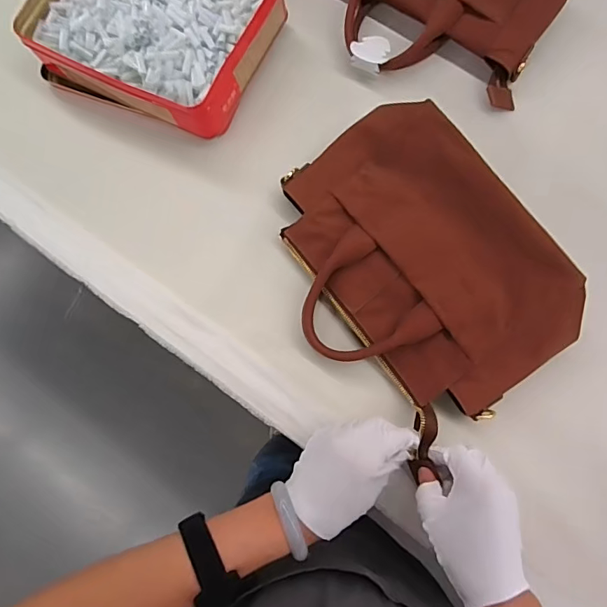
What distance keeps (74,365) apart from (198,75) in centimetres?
122.3

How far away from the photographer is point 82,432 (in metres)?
1.531

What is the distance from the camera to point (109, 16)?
1.718ft

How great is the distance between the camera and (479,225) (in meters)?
0.415

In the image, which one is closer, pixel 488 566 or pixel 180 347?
pixel 488 566

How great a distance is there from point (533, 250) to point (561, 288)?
0.044 meters

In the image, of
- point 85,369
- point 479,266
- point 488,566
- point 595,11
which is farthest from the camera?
point 85,369

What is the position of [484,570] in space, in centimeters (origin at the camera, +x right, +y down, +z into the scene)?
(13.9, 20.5, 32.7)

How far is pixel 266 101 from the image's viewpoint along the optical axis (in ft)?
1.820

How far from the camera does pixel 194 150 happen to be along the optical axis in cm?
56.3

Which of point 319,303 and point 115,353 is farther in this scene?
point 115,353

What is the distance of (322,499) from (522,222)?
30.7 centimetres

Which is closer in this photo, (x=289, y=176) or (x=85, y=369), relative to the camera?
(x=289, y=176)

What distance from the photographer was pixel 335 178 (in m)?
0.471

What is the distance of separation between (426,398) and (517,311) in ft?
0.392

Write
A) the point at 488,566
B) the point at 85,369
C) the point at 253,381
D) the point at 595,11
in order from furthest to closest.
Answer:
the point at 85,369, the point at 595,11, the point at 253,381, the point at 488,566

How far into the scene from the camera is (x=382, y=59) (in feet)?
1.664

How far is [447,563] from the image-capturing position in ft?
1.126

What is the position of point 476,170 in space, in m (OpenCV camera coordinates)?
(0.168, -0.127, 0.416)

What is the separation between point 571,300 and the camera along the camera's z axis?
0.394 metres

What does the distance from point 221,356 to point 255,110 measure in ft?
0.997

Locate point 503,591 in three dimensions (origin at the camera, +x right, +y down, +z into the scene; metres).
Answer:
(0.151, 0.218, 0.320)

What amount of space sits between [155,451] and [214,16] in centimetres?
144.8
